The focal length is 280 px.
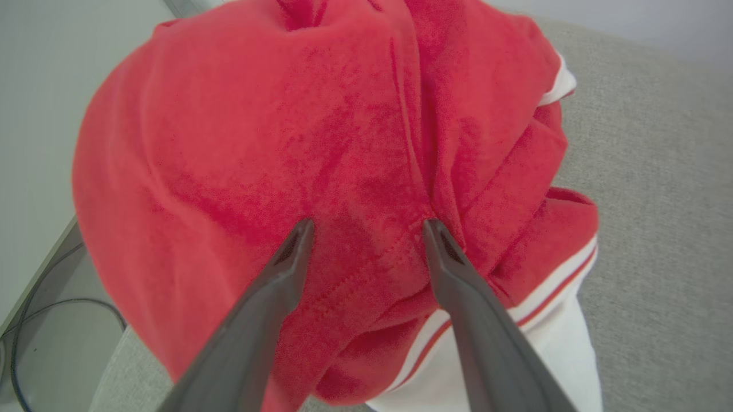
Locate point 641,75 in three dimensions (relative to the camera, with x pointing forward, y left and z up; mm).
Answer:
(162, -170, 75)

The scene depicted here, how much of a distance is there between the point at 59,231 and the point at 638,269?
0.774 metres

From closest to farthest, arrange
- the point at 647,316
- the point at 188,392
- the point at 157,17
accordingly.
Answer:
the point at 188,392 → the point at 647,316 → the point at 157,17

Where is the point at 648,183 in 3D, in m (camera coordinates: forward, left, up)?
(0.127, -0.136, 0.006)

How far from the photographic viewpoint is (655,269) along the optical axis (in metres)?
0.113

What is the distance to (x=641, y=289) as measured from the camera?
111 millimetres

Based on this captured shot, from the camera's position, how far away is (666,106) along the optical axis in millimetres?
149

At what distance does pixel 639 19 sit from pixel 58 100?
0.808 m

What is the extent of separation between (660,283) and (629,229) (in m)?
0.025

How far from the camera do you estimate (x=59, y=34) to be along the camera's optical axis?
39.0cm

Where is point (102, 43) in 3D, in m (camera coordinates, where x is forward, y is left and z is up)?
(0.447, 0.442, 0.261)

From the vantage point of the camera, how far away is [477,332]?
6.8cm

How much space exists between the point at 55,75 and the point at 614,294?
2.280 ft

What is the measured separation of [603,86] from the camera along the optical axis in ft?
0.516

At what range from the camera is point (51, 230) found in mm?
477

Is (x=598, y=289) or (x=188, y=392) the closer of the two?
(x=188, y=392)

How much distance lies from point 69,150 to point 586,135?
2.332ft

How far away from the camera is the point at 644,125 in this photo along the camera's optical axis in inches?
5.65

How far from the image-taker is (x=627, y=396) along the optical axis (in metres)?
0.097

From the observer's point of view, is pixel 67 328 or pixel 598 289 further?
pixel 67 328

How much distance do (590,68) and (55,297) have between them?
954mm

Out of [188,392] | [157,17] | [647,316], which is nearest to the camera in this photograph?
[188,392]
